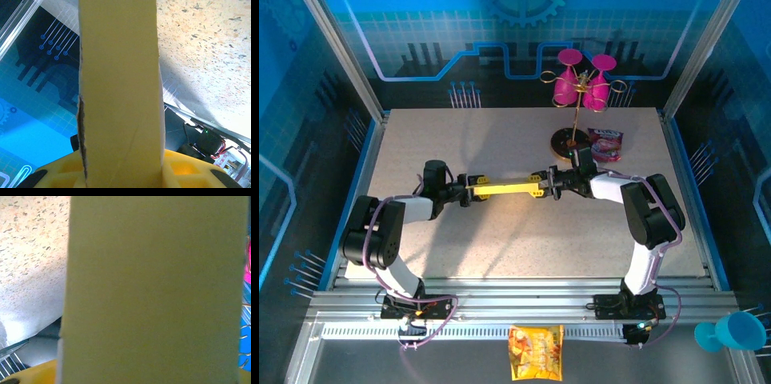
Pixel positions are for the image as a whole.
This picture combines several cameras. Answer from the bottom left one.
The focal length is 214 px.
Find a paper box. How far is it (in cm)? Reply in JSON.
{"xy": [156, 285], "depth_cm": 4.8}
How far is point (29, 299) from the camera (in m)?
0.271
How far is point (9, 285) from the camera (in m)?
0.188
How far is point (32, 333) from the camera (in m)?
0.629
